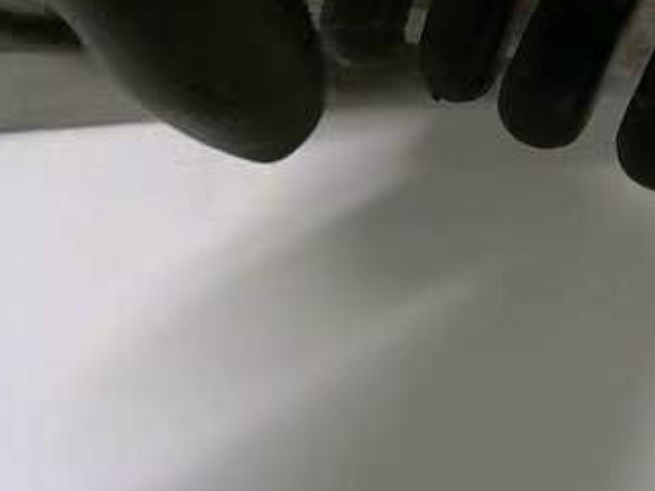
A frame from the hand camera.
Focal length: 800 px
(1) distance from camera to the point at [472, 320]?
(a) 24.6 centimeters
(b) 51.4 centimeters
(c) 107.4 centimeters
(d) 224.3 centimeters
Solution: a
(2) distance from camera to the point at [302, 437]?
(a) 23.5 centimeters
(b) 54.9 centimeters
(c) 35.9 centimeters
Solution: a
(3) distance from camera to the point at [39, 344]?
(a) 12.8 centimeters
(b) 35.8 centimeters
(c) 25.4 centimeters
(d) 18.0 centimeters
Solution: c
(4) distance from camera to the point at [154, 243]?
(a) 26.8 centimeters
(b) 48.3 centimeters
Solution: a
(5) distance from camera to the point at [31, 390]?
(a) 53.1 centimeters
(b) 24.7 centimeters
Solution: b
(6) distance from camera to the point at [413, 285]?
(a) 46.6 centimeters
(b) 25.1 centimeters
Solution: b
(7) distance camera the point at [526, 378]
(a) 11.2 centimeters
(b) 23.8 centimeters
Solution: b
